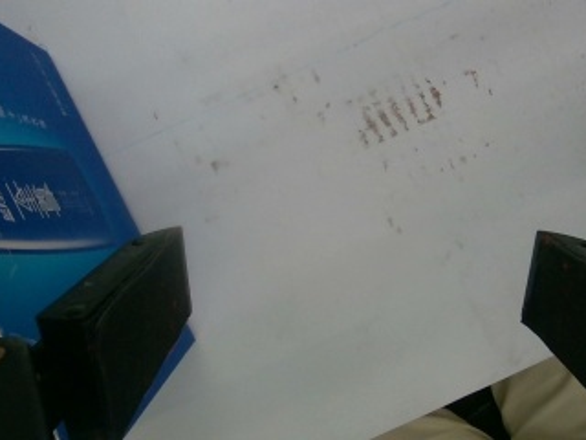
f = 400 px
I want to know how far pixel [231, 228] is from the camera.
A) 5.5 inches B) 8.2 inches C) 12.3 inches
C) 12.3 inches
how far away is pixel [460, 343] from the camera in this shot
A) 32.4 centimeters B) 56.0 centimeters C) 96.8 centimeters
A) 32.4 centimeters
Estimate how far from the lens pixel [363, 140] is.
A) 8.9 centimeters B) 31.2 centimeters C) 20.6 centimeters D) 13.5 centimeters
B) 31.2 centimeters
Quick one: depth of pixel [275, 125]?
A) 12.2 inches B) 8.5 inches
A) 12.2 inches
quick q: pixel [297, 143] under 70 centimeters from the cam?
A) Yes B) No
A) Yes
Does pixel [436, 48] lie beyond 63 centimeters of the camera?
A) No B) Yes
A) No
